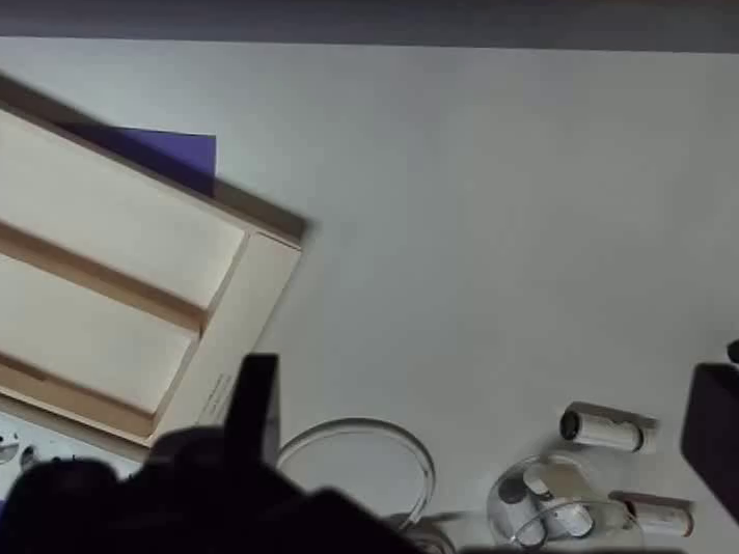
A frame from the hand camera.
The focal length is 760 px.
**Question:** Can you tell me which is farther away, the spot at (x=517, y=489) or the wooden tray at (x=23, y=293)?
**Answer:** spot at (x=517, y=489)

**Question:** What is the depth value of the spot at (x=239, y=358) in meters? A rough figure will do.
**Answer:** 0.53

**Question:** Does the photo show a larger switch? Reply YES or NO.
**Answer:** NO

